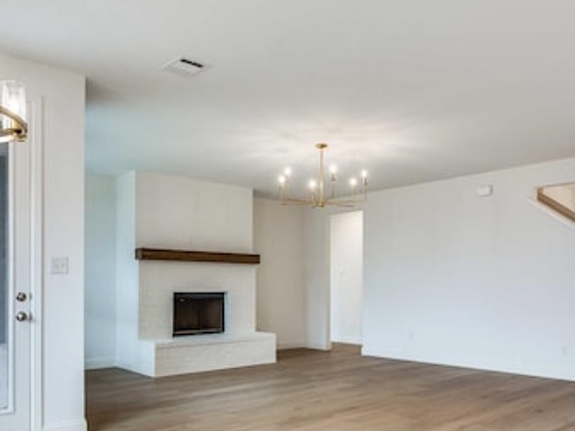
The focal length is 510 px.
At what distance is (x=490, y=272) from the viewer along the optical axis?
662cm

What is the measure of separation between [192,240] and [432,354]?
3789 millimetres

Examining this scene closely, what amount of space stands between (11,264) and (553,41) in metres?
3.74

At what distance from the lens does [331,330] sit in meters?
9.21

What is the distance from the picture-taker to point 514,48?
3327 mm

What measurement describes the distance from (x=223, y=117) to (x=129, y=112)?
0.81 m

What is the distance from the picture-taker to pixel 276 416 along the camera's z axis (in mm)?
4158

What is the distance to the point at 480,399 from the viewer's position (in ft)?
15.8

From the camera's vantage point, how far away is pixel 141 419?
405cm

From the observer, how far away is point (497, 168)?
6612 mm

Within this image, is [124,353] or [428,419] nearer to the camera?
[428,419]

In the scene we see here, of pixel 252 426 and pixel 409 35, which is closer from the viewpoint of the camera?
pixel 409 35

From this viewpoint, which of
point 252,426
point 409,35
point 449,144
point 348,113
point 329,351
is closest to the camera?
point 409,35

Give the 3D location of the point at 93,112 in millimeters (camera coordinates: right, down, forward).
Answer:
(-1706, -886, 4602)

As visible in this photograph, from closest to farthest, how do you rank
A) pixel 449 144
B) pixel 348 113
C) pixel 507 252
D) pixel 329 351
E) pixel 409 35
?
pixel 409 35, pixel 348 113, pixel 449 144, pixel 507 252, pixel 329 351

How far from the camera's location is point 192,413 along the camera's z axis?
4.28 meters

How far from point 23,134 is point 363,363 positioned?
5.93 metres

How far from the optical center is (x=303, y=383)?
5.55 m

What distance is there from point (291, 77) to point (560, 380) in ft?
15.5

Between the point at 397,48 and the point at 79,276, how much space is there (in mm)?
2691

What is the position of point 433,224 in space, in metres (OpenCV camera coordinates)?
(2.09, 0.16, 7.31)

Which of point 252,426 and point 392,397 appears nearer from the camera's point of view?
point 252,426

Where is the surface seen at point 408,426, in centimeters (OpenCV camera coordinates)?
(95, 167, 384)
